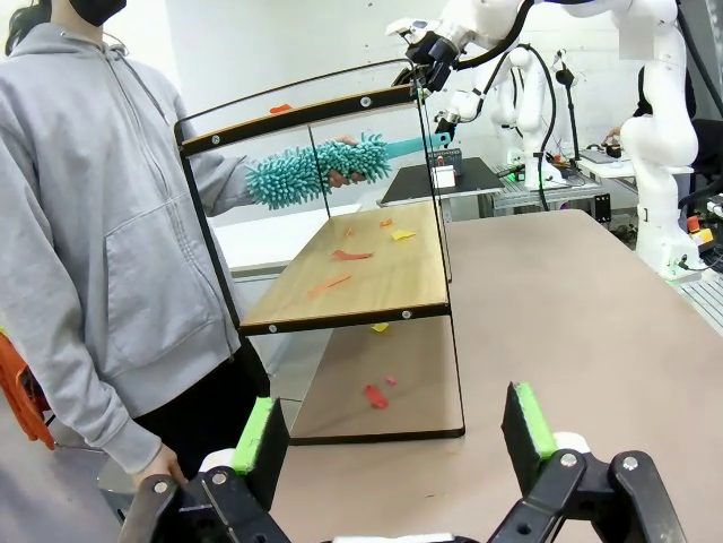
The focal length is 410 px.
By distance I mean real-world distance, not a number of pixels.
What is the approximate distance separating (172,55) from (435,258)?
1.873 meters

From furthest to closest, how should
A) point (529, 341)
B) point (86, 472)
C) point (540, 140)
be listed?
point (540, 140) > point (86, 472) > point (529, 341)

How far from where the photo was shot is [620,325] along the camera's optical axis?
1.676ft

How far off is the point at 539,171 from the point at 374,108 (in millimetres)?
1965

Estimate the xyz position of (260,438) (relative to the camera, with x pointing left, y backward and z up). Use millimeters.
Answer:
(31, -114, -48)

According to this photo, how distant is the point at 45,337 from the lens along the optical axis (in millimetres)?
347

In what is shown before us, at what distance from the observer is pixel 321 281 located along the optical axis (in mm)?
447

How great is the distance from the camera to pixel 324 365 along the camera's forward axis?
1.904 ft

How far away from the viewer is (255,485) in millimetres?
102

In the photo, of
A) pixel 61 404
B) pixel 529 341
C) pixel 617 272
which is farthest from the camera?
pixel 617 272

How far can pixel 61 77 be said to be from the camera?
15.01 inches

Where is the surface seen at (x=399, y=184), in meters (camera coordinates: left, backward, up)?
(-0.216, -2.351, 0.542)

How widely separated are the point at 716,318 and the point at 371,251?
77.0cm

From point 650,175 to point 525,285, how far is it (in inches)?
19.24

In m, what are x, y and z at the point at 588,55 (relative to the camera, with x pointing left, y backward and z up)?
(-1.980, -2.844, 1.944)

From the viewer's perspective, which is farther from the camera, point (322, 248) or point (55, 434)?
point (55, 434)

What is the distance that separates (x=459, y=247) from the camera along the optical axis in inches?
36.06

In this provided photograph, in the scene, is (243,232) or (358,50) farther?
(358,50)

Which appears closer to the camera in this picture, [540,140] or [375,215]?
[375,215]

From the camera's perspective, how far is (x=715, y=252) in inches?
32.88

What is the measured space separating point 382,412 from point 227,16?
2.670 meters

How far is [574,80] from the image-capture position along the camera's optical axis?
1927 mm

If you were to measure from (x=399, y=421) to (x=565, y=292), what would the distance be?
0.378 meters
